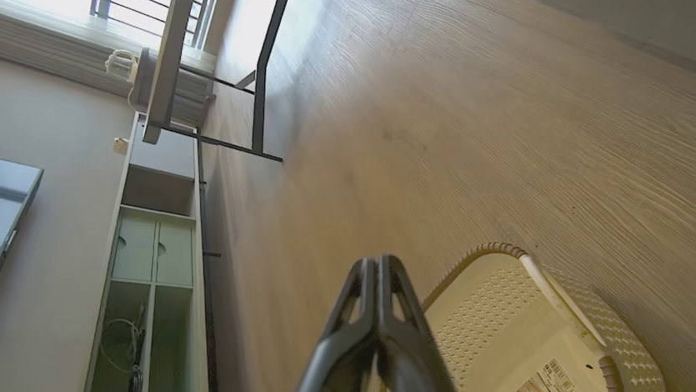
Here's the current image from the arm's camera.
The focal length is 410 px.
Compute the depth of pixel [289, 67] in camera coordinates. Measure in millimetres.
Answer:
1759 millimetres.
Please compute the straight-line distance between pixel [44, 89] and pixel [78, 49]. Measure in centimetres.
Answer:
38.5 centimetres.
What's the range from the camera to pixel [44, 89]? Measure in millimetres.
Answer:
3017 millimetres.
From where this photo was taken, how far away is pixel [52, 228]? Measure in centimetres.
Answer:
208.0 centimetres.
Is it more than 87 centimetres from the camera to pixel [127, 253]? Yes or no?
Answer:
Yes.
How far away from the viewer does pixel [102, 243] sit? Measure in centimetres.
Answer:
214.1 centimetres.
